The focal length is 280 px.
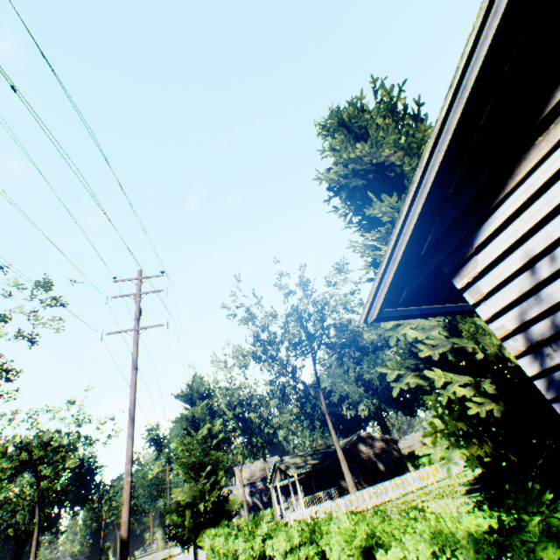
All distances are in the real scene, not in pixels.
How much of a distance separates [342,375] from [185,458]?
30.6m

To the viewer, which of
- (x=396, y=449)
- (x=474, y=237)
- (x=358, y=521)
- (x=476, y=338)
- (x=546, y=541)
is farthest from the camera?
(x=396, y=449)

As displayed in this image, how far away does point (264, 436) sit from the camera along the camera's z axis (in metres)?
51.8

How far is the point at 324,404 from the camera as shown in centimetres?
2936

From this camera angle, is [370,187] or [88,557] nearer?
[370,187]

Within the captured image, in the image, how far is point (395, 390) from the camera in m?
9.62

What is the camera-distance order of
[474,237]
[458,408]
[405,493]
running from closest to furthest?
1. [474,237]
2. [458,408]
3. [405,493]

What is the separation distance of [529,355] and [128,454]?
385 inches

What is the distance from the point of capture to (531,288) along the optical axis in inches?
115

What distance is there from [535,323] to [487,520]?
1.91 metres

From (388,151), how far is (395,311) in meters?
9.83

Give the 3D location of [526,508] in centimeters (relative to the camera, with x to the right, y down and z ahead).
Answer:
(232, 215, 264)

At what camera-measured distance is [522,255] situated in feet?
9.80

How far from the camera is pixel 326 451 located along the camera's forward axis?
3691 cm

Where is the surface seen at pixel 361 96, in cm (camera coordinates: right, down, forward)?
(422, -945, 1443)

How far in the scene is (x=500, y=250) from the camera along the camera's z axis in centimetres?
319

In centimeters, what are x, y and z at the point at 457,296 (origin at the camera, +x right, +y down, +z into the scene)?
(310, 28, 490)

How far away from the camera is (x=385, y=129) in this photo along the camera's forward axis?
13.6 metres

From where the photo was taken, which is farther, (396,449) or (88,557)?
(88,557)

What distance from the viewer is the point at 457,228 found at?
365 cm

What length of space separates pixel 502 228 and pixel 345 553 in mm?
4678

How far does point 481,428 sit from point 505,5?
8982mm

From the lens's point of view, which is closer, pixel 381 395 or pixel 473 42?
pixel 473 42
